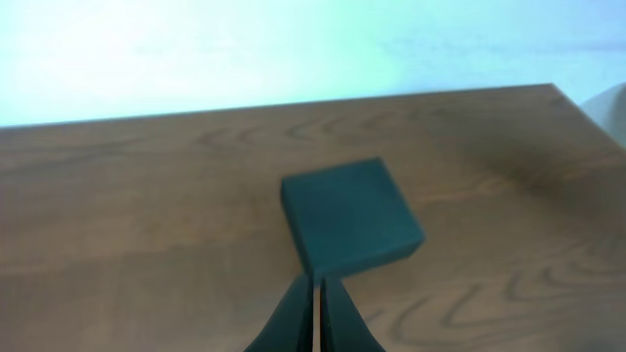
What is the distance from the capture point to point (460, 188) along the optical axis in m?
0.711

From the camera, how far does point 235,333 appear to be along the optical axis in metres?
0.488

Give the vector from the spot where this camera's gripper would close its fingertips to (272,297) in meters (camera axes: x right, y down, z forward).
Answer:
(-0.070, 0.168, 0.431)

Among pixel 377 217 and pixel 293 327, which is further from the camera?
pixel 377 217

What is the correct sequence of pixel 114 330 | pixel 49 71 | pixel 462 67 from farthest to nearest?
pixel 462 67
pixel 49 71
pixel 114 330

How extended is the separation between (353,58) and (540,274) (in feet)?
2.005

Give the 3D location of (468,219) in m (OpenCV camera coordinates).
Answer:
(0.319, 0.090, 0.661)

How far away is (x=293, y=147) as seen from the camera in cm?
73.4

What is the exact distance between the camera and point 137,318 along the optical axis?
1.597 ft

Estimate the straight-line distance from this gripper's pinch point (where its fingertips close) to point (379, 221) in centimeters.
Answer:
46.2

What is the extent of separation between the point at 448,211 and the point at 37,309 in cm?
74.0

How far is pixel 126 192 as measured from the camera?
24.32 inches

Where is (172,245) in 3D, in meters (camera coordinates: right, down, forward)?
(-0.254, 0.124, 0.563)

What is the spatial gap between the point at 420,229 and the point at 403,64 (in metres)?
0.481

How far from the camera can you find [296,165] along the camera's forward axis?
70.2cm

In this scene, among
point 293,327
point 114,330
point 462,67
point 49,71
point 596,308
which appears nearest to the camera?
point 293,327

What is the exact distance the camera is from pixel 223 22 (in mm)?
645

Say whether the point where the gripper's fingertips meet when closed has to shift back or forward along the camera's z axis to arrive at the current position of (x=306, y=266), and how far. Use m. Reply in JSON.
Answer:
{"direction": "forward", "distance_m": 0.420}

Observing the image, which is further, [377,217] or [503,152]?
[503,152]

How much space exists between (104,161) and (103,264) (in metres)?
0.233

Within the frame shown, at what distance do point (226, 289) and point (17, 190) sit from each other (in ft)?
1.491

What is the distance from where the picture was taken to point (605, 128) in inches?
43.68

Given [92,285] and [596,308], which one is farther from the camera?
[596,308]

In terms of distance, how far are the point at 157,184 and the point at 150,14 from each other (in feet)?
1.078

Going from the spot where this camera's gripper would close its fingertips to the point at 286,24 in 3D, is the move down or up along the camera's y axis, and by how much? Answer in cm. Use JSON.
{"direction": "up", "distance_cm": 35.8}

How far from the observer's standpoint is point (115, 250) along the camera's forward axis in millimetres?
546

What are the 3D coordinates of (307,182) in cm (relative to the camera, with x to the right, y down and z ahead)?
(-1.4, 1.1, 57.4)
